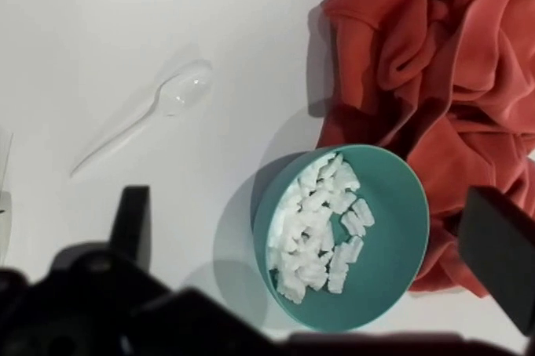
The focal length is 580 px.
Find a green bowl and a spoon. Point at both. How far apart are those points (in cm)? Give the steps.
Green bowl: at (382, 273), depth: about 55.9 cm
Spoon: at (182, 89), depth: about 50.0 cm
Gap across the image: about 25.9 cm
Depth gap = 55.9 - 50.0 = 5.9 cm
Total distance = sqrt(gap across the image^2 + depth gap^2) = sqrt(25.9^2 + 5.9^2) = 26.6 cm
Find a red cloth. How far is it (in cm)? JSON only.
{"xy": [496, 30], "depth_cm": 50.3}
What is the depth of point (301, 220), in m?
0.536
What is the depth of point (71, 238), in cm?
48.3
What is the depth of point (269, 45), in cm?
52.7
